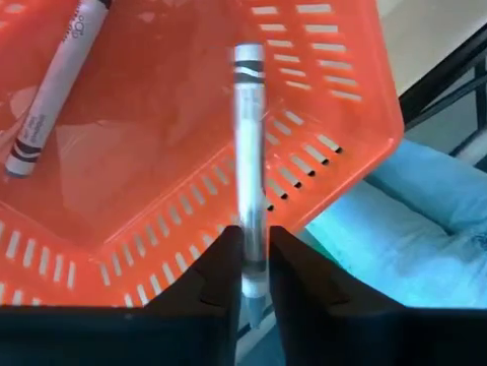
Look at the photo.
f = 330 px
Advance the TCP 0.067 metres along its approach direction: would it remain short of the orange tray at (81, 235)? no
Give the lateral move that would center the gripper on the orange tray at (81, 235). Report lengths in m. 0.078 to the left
